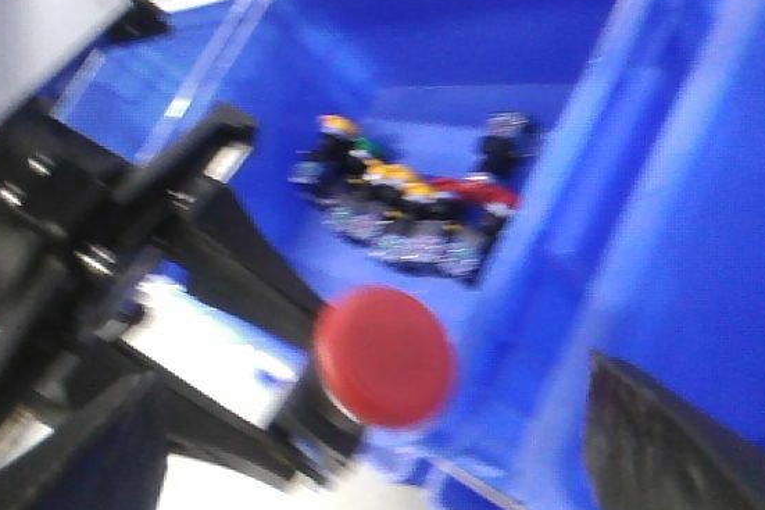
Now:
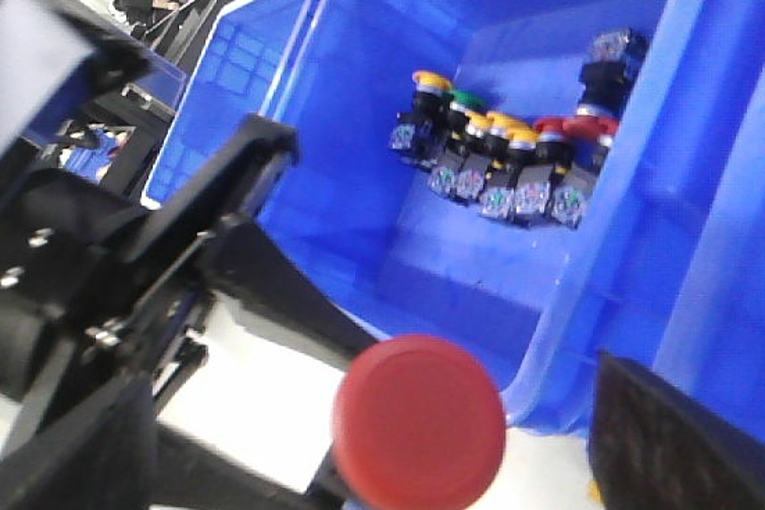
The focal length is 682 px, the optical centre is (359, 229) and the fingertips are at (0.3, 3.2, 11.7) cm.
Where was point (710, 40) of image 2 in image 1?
[606, 130]
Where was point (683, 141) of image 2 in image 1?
[576, 212]
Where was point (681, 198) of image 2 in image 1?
[571, 261]
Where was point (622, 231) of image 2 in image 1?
[520, 282]
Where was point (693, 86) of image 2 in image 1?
[590, 166]
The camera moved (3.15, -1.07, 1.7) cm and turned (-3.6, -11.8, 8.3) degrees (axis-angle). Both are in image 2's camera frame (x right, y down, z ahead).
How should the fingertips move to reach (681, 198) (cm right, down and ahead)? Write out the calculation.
In image 1: (571, 261)
Lens distortion: small
Without the rotation = (571, 261) rotated by (3.6, 11.8, -8.3) degrees = (737, 174)
Parallax in x = 737 − 681 = 56 px
Pixels from centre = 737 − 359 = 378 px
Depth = (focal length × move right − pixels from centre × move ahead) / parallax = (682 × 3.15 − 378 × 1.7) / 56 = (2148.3 − 642.6) / 56 = 1505.7 / 56 = 26.9 cm
Right of the camera ≈ 12.6 cm
Down from the camera ≈ -1.3 cm
Offset = (right, down, depth) − fingertips = (12.6, -1.3, 26.9) − (0.3, 3.2, 11.7) = (12.3, -4.5, 15.2) cm
Is that point where the fingertips would close? no
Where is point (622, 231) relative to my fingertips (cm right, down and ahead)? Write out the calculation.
In image 1: (520, 282)
Lens distortion: small
Without the rotation = (520, 282) rotated by (3.6, 11.8, -8.3) degrees = (681, 205)
Parallax in x = 681 − 622 = 59 px
Pixels from centre = 681 − 359 = 322 px
Depth = (focal length × move right − pixels from centre × move ahead) / parallax = (682 × 3.15 − 322 × 1.7) / 59 = (2148.3 − 547.4) / 59 = 1600.9 / 59 = 27.1 cm
Right of the camera = (x − centre x) × depth / focal length = (622 − 359) × 27.1 / 682 = 10.5 cm
Down from the camera = (y − centre y) × depth / focal length = (231 − 229) × 27.1 / 682 = 0.1 cm
Offset = (right, down, depth) − fingertips = (10.5, 0.1, 27.1) − (0.3, 3.2, 11.7) = (10.2, -3.1, 15.4) cm
Is that point where the fingertips would close? no
